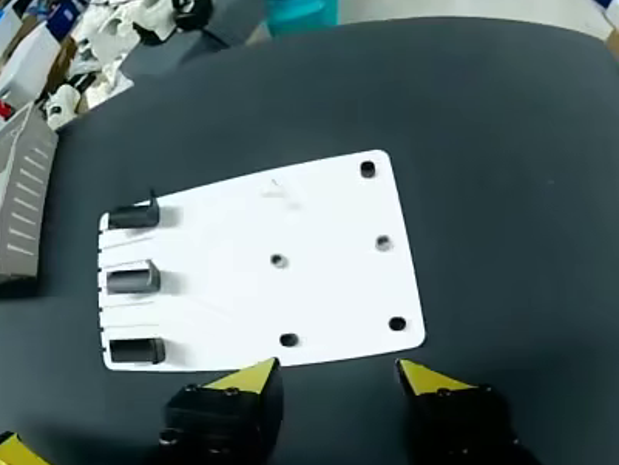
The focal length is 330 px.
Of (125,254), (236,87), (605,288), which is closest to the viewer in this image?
(605,288)

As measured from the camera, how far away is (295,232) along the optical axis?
0.845 feet

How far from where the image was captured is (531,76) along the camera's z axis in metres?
0.27

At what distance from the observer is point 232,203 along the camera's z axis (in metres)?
0.27

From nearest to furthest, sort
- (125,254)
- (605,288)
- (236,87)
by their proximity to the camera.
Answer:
(605,288), (125,254), (236,87)

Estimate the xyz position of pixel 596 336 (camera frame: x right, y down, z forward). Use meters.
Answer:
(0.251, 0.091, 0.193)

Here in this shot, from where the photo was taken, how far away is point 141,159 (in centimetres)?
32.0

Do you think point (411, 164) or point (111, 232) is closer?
point (411, 164)

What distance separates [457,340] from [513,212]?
0.12 m

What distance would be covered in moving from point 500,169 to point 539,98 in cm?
11.2

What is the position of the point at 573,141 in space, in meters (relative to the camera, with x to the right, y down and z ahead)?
(0.263, -0.095, 0.239)

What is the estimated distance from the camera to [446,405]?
0.07 m

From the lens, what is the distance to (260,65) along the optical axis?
0.32 m

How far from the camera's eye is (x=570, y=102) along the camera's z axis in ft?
0.82

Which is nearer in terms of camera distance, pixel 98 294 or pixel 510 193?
pixel 510 193

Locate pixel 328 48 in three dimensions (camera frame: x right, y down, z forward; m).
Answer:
(0.016, -0.199, 0.313)

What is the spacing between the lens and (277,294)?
248 millimetres

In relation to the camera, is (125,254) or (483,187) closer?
(483,187)

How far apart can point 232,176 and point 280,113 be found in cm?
7.7

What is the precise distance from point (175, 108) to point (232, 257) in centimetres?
19.6

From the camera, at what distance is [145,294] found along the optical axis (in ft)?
0.88

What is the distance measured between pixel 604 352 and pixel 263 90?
0.42 m

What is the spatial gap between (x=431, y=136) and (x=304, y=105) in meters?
0.12
